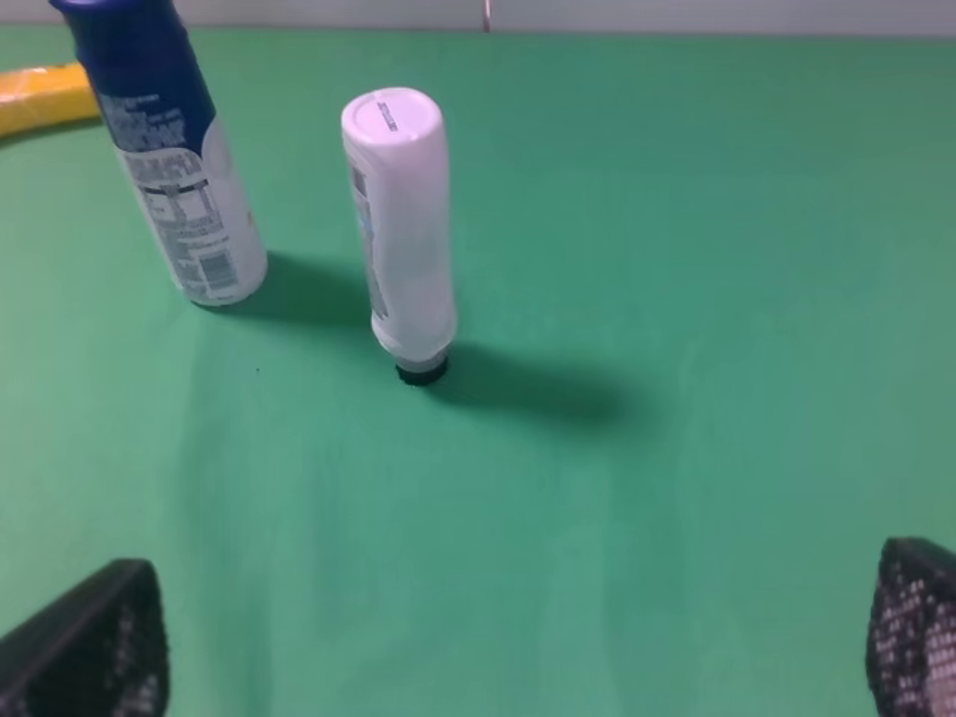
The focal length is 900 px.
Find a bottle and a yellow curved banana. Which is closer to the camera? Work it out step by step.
Bottle: pixel (135, 51), depth: about 34.8 cm
Yellow curved banana: pixel (38, 96), depth: about 55.1 cm
Comparison: 34.8 < 55.1
Closer to the camera: bottle
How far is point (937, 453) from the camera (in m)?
0.386
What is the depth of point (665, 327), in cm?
44.0
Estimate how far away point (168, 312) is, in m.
0.465
